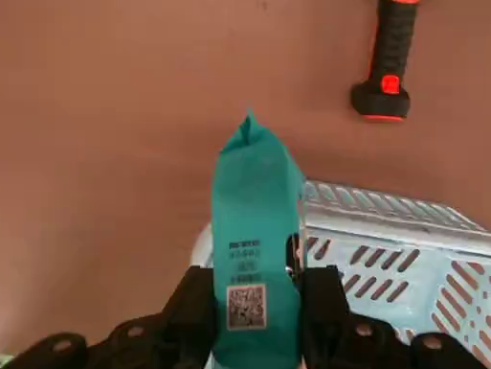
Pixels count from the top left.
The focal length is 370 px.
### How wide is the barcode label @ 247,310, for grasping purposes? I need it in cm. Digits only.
1.2

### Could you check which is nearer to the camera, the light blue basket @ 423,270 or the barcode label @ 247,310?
barcode label

